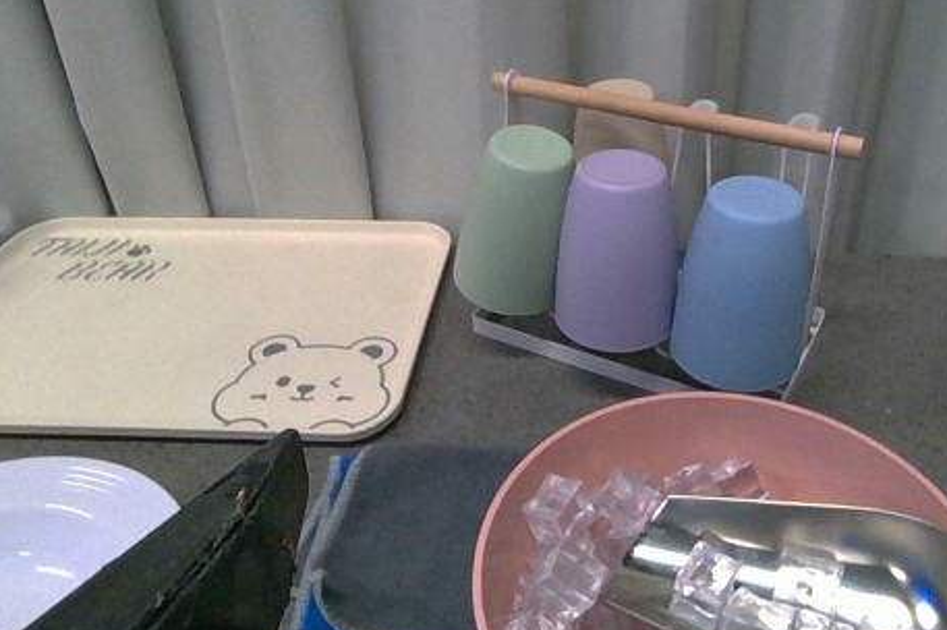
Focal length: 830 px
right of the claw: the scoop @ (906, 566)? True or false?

true

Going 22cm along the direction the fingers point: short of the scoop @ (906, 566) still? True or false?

false

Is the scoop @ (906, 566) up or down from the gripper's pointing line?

down

